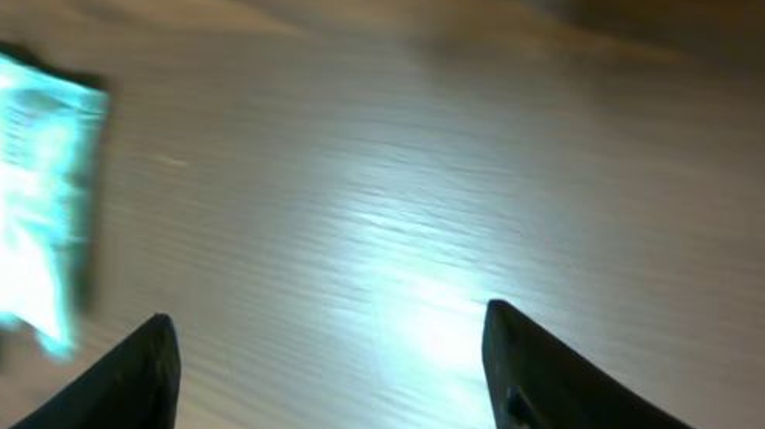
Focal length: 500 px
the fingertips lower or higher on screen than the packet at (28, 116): lower
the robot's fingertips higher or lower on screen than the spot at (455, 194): lower
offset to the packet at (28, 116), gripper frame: 11.8 cm left, 0.6 cm up, 11.9 cm forward
